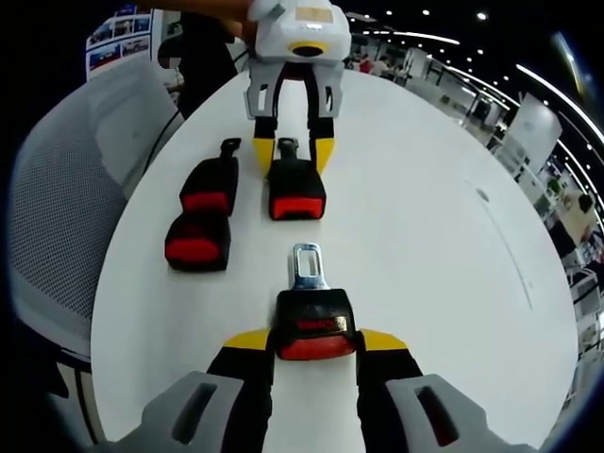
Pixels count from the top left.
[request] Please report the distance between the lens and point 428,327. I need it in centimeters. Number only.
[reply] 14.4
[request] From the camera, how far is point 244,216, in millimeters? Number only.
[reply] 187
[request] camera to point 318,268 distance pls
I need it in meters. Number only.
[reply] 0.158
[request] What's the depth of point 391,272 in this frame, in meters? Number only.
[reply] 0.173
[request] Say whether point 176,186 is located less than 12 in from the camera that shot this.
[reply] yes
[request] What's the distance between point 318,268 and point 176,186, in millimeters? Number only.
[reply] 194
